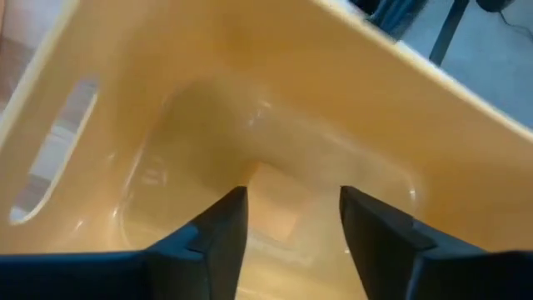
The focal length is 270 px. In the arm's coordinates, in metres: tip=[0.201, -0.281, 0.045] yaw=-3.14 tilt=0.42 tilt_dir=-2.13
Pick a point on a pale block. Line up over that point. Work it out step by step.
Pale block: at (275, 212)
Going straight down, the gripper lands at: (271, 182)
Gap right in the picture ≈ 0.003 m
Gap up in the picture ≈ -0.017 m
Picture right, in the arm's axes = (cos(yaw), sin(yaw)) = (cos(-3.14), sin(-3.14)) = (-1.000, -0.002)
Picture up, in the arm's axes = (-sin(yaw), cos(yaw)) = (0.002, -1.000)
Move = gap right × picture right + gap up × picture up = 0.003 × (-1.000, -0.002) + (-0.017) × (0.002, -1.000) = (-0.003, 0.017) m
New position = tip + move = (0.201, -0.281) + (-0.003, 0.017) = (0.198, -0.264) m
Distance to move = √((-0.003)² + 0.017²) = 0.017 m
Lined up already (within 0.02 m)? 0.017 < 0.02, so yes
